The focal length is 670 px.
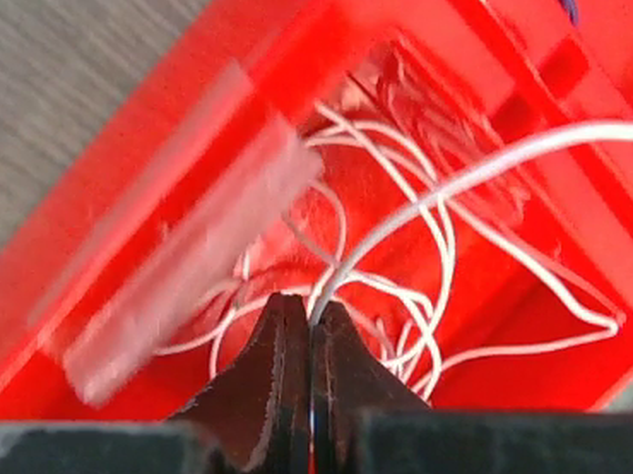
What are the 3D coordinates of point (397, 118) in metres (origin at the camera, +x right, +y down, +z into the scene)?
(0.022, -0.032, 0.180)

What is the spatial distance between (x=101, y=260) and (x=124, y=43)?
79mm

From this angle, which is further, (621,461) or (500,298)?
(500,298)

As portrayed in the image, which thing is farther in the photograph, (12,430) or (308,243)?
(308,243)

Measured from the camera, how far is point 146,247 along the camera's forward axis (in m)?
0.089

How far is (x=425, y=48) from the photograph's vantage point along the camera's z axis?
8.9cm

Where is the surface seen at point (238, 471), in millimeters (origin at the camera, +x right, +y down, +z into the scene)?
(-5, 15, 42)

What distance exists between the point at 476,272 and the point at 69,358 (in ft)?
0.492

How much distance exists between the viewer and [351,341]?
0.113 meters

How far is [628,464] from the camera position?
0.033 meters

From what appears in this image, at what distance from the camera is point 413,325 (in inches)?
8.25

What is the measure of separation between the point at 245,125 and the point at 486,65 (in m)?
0.035

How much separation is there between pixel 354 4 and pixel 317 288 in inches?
4.54

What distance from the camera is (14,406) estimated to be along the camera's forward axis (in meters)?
0.099

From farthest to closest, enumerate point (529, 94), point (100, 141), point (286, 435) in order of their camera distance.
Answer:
1. point (100, 141)
2. point (529, 94)
3. point (286, 435)

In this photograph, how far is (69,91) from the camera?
15.1 centimetres

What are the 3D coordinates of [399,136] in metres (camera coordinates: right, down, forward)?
(0.022, -0.027, 0.181)

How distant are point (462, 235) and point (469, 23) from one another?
121 millimetres

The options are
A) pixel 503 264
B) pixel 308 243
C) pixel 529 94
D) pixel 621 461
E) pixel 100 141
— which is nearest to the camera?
pixel 621 461

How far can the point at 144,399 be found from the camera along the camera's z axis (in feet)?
0.614

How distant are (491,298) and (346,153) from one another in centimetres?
7.8

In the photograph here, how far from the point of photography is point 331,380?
0.095 meters
